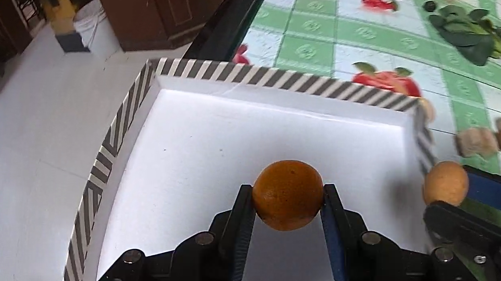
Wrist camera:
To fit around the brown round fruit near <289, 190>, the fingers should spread 3.2 cm.
